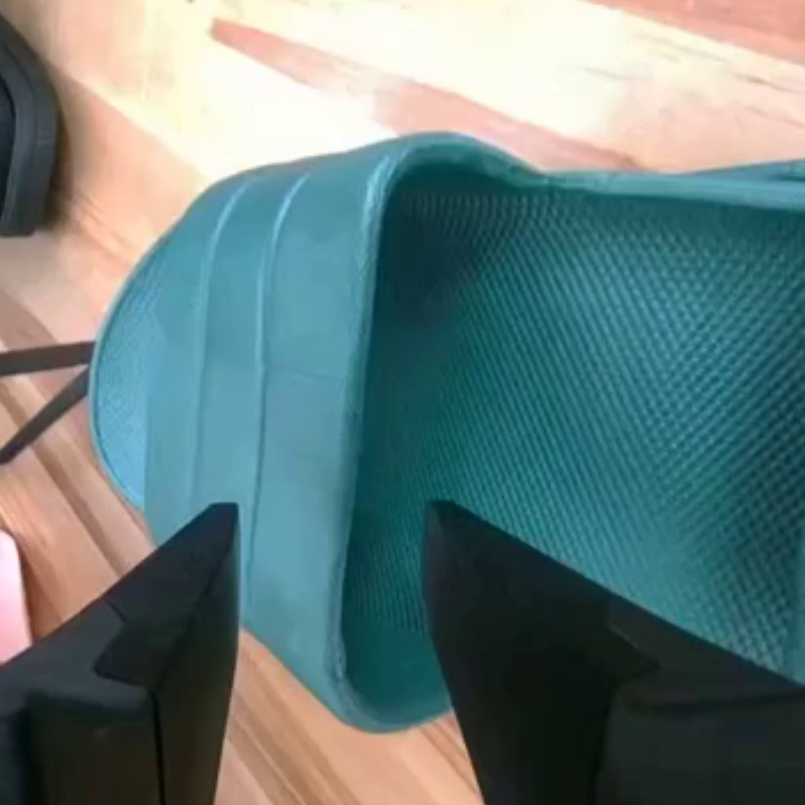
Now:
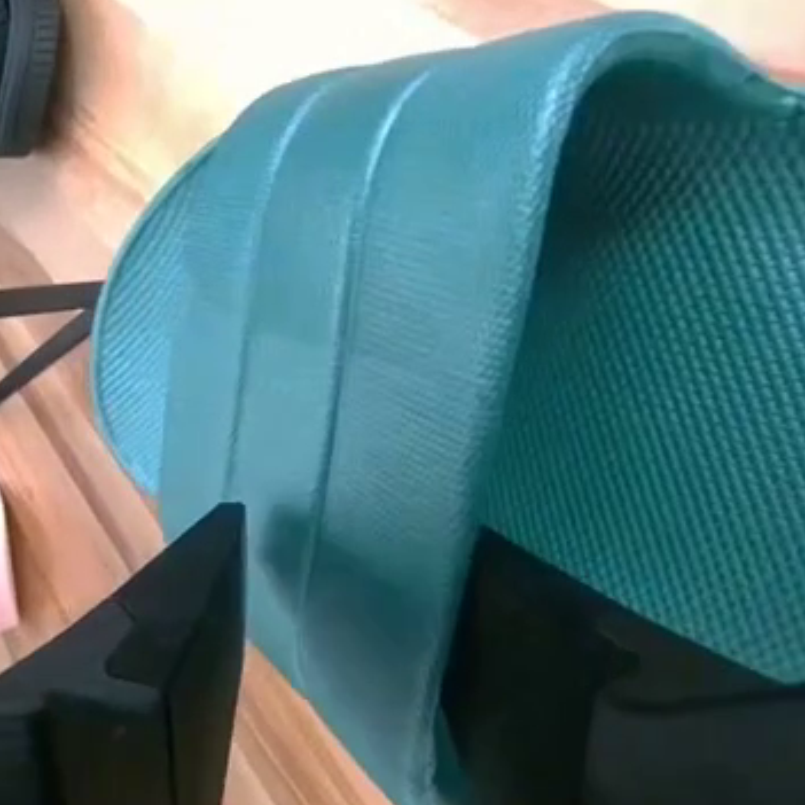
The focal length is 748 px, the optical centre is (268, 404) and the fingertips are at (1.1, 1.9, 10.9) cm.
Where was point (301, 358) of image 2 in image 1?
[239, 378]
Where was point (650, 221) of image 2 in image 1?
[473, 267]
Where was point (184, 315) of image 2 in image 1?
[159, 359]
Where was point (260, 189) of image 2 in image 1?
[207, 256]
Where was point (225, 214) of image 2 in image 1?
[185, 276]
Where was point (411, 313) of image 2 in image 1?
[304, 336]
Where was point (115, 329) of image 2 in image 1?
[109, 375]
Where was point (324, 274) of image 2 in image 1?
[250, 313]
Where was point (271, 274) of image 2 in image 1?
[217, 316]
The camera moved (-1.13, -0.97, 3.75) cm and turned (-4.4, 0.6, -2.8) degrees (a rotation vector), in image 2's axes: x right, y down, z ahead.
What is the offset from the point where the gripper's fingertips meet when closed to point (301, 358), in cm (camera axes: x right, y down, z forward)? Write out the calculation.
Match in image 1: (239, 378)
Lens distortion: small
With the camera's turn undone = (239, 378) rotated by (4.4, -0.6, 2.8) degrees = (234, 319)
Disparity in x = 234 - 301 = -67 px
Pixels from centre = 234 - 268 = -34 px
Depth = (focal length × move right - pixels from centre × move ahead) / disparity = (748 × (-1.13) - (-34) × 3.75) / (-67) = (-845.24 - (-127.5)) / (-67) = -717.74 / (-67) = 10.7 cm
Right of the camera = (x - centre x) × depth / focal length = (301 - 268) × 10.7 / 748 = 0.5 cm
Down from the camera = (y - centre y) × depth / focal length = (358 - 404) × 10.7 / 748 = -0.7 cm
From the fingertips = (right, down, depth) - fingertips = (0.5, -0.7, 10.7) - (1.1, 1.9, 10.9) = (-0.6, -2.6, -0.2) cm
Between the fingers? no
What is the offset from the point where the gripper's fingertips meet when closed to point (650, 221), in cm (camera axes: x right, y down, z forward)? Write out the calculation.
Match in image 1: (473, 267)
Lens distortion: small
With the camera's turn undone = (473, 267) rotated by (4.4, -0.6, 2.8) degrees = (476, 217)
Disparity in x = 476 - 650 = -174 px
Pixels from centre = 476 - 268 = 208 px
Depth = (focal length × move right - pixels from centre × move ahead) / disparity = (748 × (-1.13) - 208 × 3.75) / (-174) = (-845.24 - 780) / (-174) = -1625.24 / (-174) = 9.3 cm
Right of the camera = (x - centre x) × depth / focal length = (650 - 268) × 9.3 / 748 = 4.7 cm
Down from the camera = (y - centre y) × depth / focal length = (221 - 404) × 9.3 / 748 = -2.3 cm
From the fingertips = (right, down, depth) - fingertips = (4.7, -2.3, 9.3) - (1.1, 1.9, 10.9) = (3.6, -4.2, -1.6) cm
Between the fingers? no
